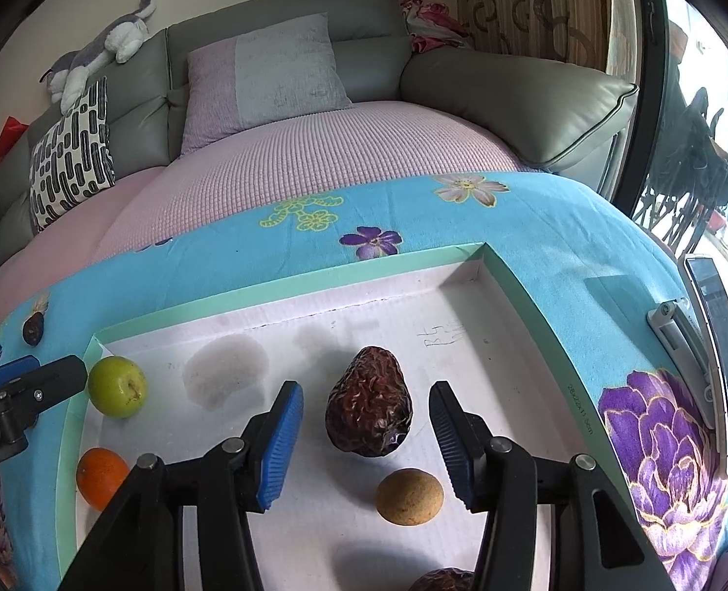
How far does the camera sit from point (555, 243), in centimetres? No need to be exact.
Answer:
22 cm
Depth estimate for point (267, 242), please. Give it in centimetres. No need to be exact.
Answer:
25 cm
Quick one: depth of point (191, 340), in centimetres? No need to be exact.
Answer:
18 cm
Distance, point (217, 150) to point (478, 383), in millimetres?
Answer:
594 mm
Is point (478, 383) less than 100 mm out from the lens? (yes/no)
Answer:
no
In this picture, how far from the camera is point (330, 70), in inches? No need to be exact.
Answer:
22 in
